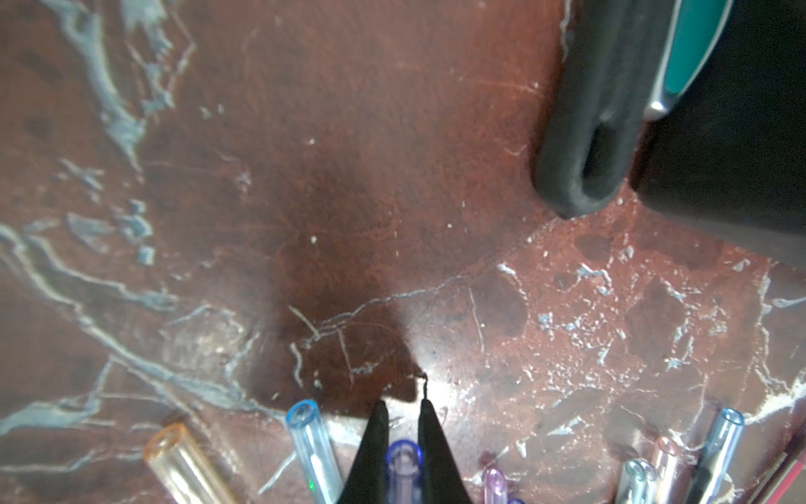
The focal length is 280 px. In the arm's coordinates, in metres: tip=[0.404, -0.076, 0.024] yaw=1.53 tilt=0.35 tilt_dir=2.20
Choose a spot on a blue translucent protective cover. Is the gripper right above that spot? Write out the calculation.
Blue translucent protective cover: pixel (403, 465)
Where the gripper would land: (402, 410)
Offset right in the image ≈ -0.004 m
Offset up in the image ≈ -0.005 m
Image right, in the arm's axes = (cos(yaw), sin(yaw)) = (cos(1.53), sin(1.53)) = (0.041, 0.999)
Image up, in the arm's axes = (-sin(yaw), cos(yaw)) = (-0.999, 0.041)
Move = offset right · image right + offset up · image up = -0.004 · (0.041, 0.999) + (-0.005) · (-0.999, 0.041) = (0.005, -0.004) m
New position = tip + move = (0.404, -0.076) + (0.005, -0.004) = (0.409, -0.080) m
Length of the move = √(0.005² + (-0.004)²) = 0.006 m
Lined up (within 0.02 m)? 0.006 < 0.02, so yes
